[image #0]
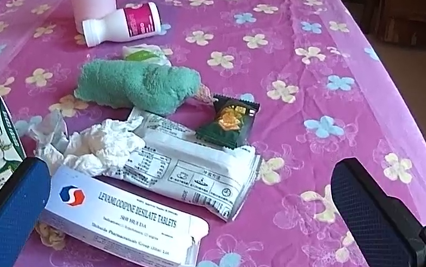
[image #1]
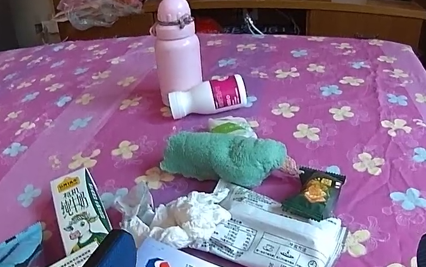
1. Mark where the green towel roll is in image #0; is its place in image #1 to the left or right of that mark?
right
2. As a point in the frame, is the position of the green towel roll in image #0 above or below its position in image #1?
above
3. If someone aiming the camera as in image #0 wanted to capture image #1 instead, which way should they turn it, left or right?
left
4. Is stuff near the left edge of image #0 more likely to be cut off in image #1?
no
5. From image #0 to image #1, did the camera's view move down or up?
up
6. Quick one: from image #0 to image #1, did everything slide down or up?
down
